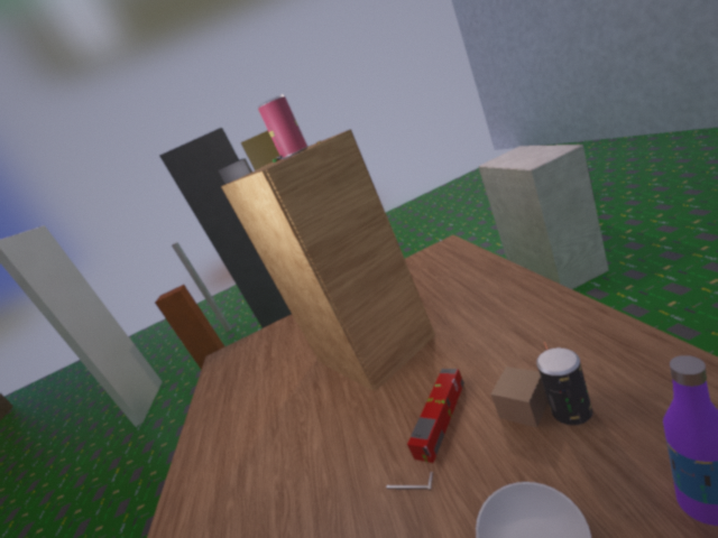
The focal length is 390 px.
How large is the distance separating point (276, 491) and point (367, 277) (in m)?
0.496

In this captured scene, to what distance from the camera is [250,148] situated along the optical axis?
1615mm

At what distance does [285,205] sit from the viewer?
2.622ft

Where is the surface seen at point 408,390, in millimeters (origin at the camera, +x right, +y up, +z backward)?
(118, -287, -921)

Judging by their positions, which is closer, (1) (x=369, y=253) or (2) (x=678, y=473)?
(2) (x=678, y=473)

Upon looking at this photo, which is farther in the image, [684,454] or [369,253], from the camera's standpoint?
[369,253]

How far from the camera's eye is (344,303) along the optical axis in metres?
0.898

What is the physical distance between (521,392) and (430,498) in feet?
0.790

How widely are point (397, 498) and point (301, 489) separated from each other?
0.217m

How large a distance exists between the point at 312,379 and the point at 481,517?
0.639 metres

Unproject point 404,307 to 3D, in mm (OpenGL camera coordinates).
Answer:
(116, -99, -1003)

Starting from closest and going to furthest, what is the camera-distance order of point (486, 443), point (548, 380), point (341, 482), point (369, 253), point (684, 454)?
point (684, 454), point (548, 380), point (486, 443), point (341, 482), point (369, 253)

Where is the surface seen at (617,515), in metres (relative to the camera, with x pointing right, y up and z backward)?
(0.352, -0.335, -0.533)

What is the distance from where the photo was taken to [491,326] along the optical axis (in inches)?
39.64

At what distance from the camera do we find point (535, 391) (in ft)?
2.288

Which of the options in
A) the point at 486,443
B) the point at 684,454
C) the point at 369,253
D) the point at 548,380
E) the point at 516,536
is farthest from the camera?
the point at 369,253

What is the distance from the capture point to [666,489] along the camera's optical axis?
53.6 centimetres

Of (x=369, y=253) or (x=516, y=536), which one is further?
(x=369, y=253)

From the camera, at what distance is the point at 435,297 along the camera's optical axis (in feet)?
4.124

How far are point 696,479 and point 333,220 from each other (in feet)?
2.311

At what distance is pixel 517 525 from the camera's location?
568mm

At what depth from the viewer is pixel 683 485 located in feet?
1.581

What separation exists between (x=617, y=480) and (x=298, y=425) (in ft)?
2.189
